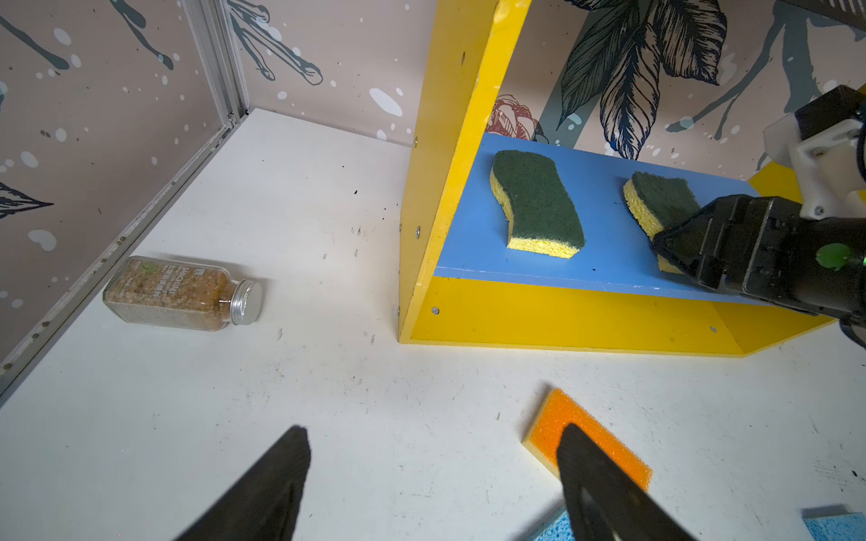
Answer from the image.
The camera defines the axes x right, y down, z forward. What's the position of the dark green wavy-edged sponge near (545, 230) relative to it in centimeters?

10.0, -2.7, 26.4

Please provide the camera-relative position of the bottle as an (x, y, z) triple in centimeters, using the convention x right, y down, z forward.

-24.9, 2.4, 27.7

